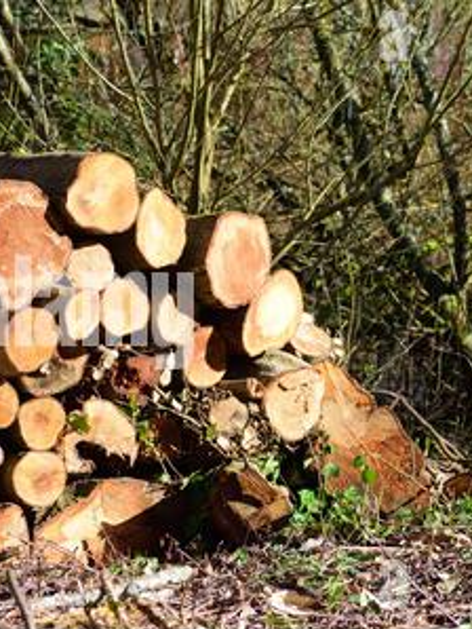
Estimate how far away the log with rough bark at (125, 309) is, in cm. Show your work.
Edge pixels: (132, 272), (132, 345)
True size ≈ 24.6 cm
Apparent size = 345 - 272 = 73 px
Focal length ≈ 1610 px
Distance = focal length × true size / apparent size = 1610 × 24.6 / 73 = 542.5 cm
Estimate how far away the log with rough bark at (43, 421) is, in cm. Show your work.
Edge pixels: (41, 397), (41, 451)
True size ≈ 18.4 cm
Apparent size = 451 - 397 = 54 px
Distance = focal length × true size / apparent size = 1610 × 18.4 / 54 = 548.6 cm
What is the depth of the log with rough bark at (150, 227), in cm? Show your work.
Edge pixels: (149, 187), (149, 271)
True size ≈ 28.4 cm
Apparent size = 271 - 187 = 84 px
Distance = focal length × true size / apparent size = 1610 × 28.4 / 84 = 544.3 cm
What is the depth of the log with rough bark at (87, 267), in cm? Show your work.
Edge pixels: (65, 270), (115, 270)
True size ≈ 16.6 cm
Apparent size = 115 - 65 = 50 px
Distance = focal length × true size / apparent size = 1610 × 16.6 / 50 = 534.5 cm
